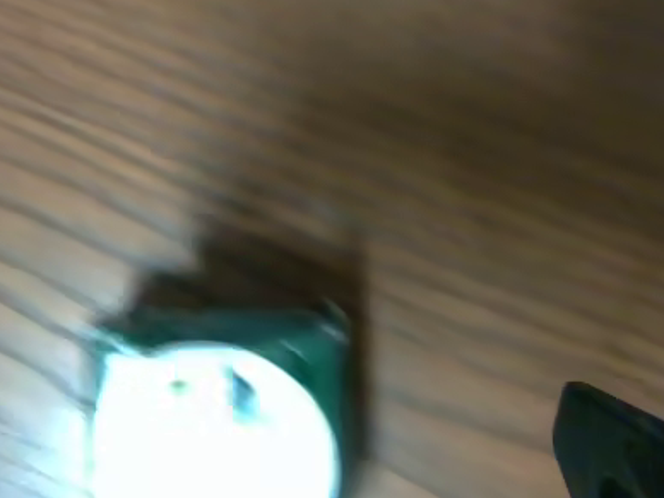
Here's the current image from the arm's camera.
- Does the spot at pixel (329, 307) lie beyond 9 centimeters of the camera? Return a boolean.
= true
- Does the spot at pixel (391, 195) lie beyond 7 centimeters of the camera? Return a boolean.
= true
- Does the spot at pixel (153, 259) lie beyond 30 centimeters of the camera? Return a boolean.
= false
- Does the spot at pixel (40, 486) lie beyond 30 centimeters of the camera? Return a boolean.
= false
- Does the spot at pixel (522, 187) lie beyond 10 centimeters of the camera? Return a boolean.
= true
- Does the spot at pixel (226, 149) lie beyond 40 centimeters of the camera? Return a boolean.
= false
